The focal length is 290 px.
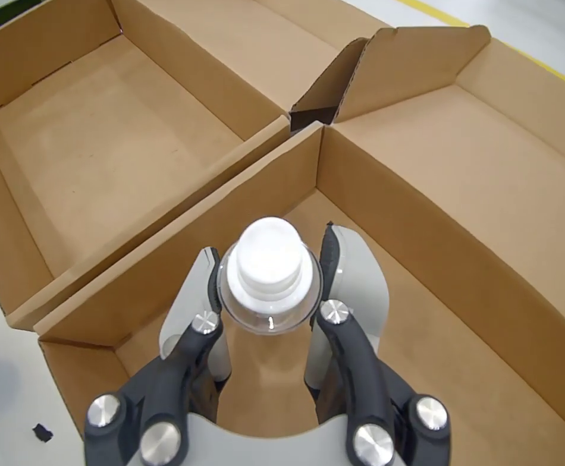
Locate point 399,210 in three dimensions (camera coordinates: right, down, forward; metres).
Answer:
(0.075, -0.014, 0.184)

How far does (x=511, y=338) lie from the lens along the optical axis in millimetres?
167

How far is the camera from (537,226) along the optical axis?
0.17 m

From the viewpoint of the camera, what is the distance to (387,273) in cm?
21.2

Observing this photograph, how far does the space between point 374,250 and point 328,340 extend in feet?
0.49

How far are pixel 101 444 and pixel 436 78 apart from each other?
0.33 m

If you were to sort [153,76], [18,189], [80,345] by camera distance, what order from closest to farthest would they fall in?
[80,345], [18,189], [153,76]

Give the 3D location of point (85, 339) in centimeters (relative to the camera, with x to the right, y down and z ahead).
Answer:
(-12.3, 6.5, 16.8)

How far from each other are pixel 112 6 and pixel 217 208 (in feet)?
1.10

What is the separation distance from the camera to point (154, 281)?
0.586 ft

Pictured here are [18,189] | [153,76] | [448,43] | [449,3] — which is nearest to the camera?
[448,43]

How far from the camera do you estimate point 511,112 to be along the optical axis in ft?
0.89

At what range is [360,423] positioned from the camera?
0.192ft

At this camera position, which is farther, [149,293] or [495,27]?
[495,27]

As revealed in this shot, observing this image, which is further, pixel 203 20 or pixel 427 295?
pixel 203 20

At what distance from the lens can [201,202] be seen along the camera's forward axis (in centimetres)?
17.0

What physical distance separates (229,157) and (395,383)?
15.5cm

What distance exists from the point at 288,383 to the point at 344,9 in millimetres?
439

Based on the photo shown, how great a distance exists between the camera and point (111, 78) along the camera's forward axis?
1.052 feet

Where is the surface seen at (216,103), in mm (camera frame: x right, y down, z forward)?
(-63, -120, 268)

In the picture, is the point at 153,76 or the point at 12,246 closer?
the point at 12,246

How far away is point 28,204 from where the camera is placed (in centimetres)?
25.3

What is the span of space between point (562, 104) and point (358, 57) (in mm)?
231
